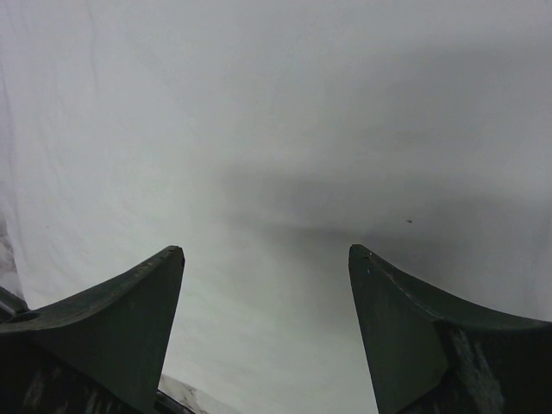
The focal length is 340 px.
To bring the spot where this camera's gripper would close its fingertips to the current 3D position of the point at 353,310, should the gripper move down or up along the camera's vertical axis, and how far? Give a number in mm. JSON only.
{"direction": "down", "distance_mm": 32}

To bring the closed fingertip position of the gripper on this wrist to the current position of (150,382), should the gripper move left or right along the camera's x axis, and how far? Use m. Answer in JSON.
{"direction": "left", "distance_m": 0.036}

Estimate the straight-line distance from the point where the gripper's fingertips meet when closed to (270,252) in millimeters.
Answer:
41

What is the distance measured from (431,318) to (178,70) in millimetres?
175

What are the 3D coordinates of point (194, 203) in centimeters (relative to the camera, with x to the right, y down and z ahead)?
(-5.2, -0.3, 21.0)

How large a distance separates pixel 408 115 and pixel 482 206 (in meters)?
0.045

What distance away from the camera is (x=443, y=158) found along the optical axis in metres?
0.130

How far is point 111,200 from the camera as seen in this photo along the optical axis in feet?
0.843

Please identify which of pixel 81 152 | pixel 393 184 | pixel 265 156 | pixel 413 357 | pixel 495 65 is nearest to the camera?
pixel 413 357

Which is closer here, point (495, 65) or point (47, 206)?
point (495, 65)

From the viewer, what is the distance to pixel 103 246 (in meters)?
0.284

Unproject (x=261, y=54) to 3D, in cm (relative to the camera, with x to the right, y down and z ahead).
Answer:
(-0.8, -7.2, 15.7)

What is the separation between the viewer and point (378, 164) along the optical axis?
0.144 metres

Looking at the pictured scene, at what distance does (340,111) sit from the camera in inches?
5.73

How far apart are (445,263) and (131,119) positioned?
198 mm

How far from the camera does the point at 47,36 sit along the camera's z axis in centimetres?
23.9

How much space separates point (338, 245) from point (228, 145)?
7.8 centimetres

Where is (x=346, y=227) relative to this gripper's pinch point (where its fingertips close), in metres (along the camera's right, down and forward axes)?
(0.038, -0.011, 0.012)

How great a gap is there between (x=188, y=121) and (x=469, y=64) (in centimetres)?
14.0

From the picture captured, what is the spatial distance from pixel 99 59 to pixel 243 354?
0.712 feet

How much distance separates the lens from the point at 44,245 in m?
0.350

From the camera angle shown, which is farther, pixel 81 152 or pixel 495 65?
pixel 81 152

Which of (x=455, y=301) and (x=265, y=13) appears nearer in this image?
(x=455, y=301)

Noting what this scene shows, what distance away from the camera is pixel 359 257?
12.9cm

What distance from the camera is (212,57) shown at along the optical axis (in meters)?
0.171

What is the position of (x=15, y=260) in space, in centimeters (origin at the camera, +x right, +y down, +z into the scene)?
(-30.9, 6.1, 39.4)

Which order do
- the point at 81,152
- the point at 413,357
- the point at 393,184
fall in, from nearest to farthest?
the point at 413,357
the point at 393,184
the point at 81,152
